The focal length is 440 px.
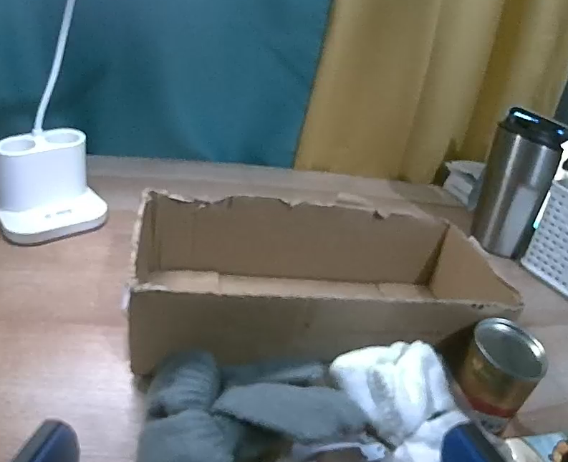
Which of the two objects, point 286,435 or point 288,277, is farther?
point 288,277

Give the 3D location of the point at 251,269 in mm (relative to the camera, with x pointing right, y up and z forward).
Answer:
(-26, -31, 346)

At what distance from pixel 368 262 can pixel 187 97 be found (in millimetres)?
322

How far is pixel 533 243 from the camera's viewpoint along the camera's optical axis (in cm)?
46.6

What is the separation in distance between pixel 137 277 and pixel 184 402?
7.5 centimetres

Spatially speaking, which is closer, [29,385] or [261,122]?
[29,385]

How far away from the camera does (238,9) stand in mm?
483

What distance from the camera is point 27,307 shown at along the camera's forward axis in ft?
0.87

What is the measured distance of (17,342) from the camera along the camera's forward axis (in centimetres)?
23.6

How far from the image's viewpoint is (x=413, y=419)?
0.587 ft

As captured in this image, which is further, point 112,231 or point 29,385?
point 112,231

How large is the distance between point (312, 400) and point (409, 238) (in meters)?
0.22

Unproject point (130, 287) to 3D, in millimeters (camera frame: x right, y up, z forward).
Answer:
(-75, -26, 204)

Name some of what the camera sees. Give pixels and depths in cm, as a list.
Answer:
- white cloth [402, 400]: 18.5 cm
- lit white desk lamp [48, 192]: 36.7 cm

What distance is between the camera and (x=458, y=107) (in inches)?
25.97

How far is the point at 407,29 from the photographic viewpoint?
519mm

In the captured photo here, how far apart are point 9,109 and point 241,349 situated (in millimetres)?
469

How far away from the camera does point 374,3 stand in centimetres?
49.9
